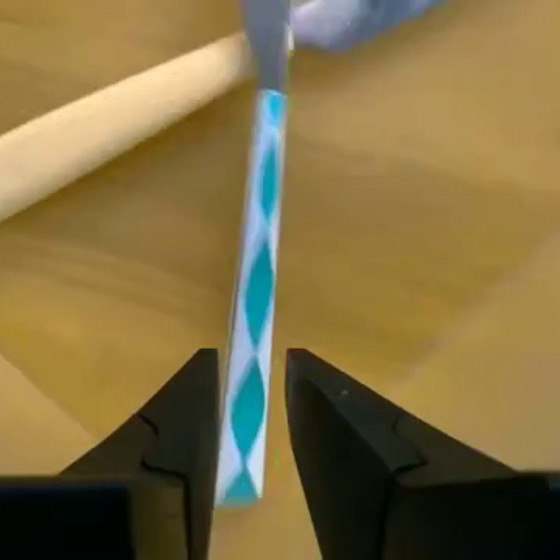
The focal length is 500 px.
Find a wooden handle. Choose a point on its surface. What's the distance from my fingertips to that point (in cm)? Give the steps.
Where the fingertips would meet: at (258, 365), depth: about 10.9 cm
Wooden handle: at (84, 131), depth: about 13.2 cm
Forward = object depth - fingertip depth = 13.2 - 10.9 = 2.3 cm
Right of the fingertips: about -4.3 cm
Down from the fingertips: about -5.7 cm
Total distance = sqrt(forward^2 + right^2 + down^2) = sqrt(2.3^2 + (-4.3)^2 + (-5.7)^2) = 7.5 cm
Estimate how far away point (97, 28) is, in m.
0.146
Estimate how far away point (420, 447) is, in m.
0.063
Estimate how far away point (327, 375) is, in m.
0.089
